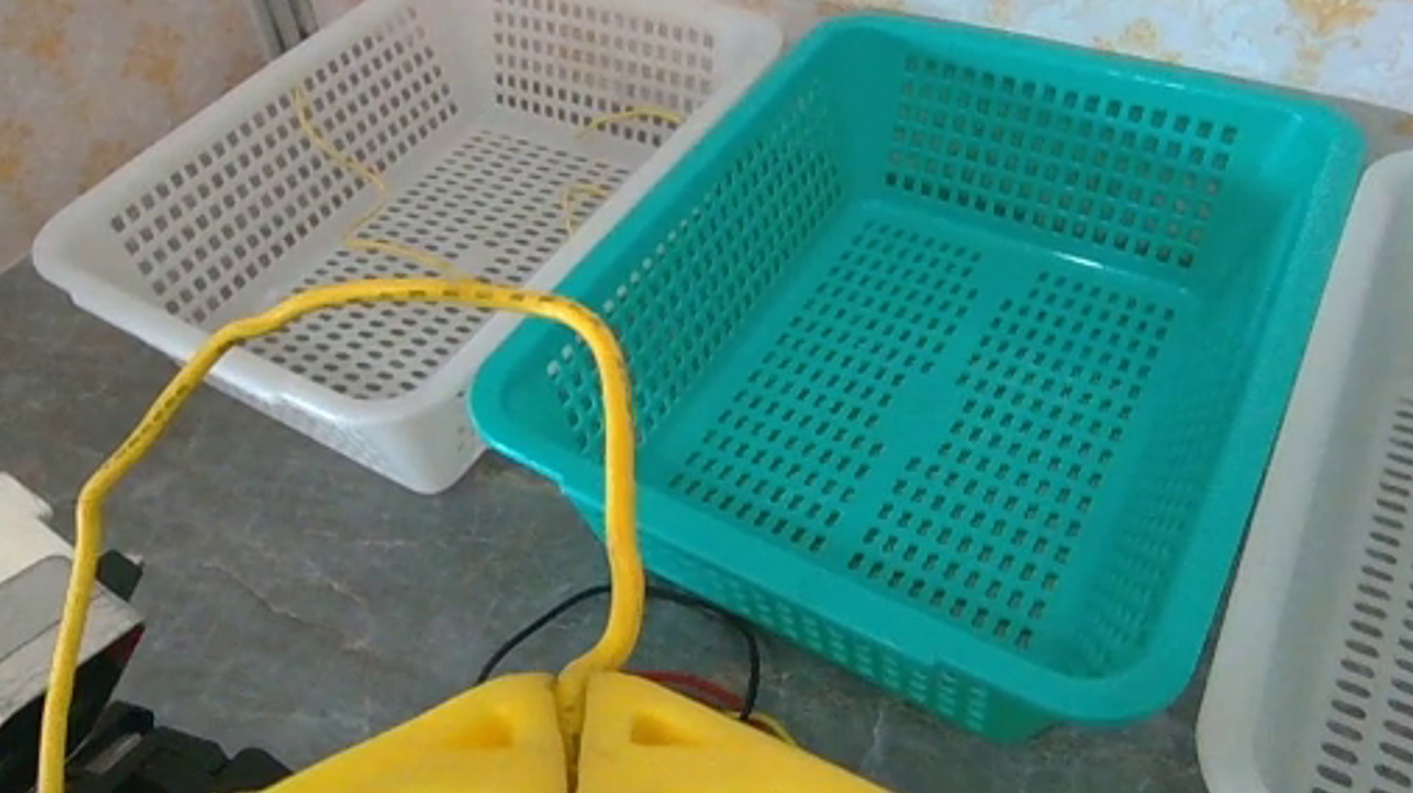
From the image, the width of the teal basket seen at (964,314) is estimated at 262 mm.
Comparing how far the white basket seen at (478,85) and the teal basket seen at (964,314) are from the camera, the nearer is the teal basket.
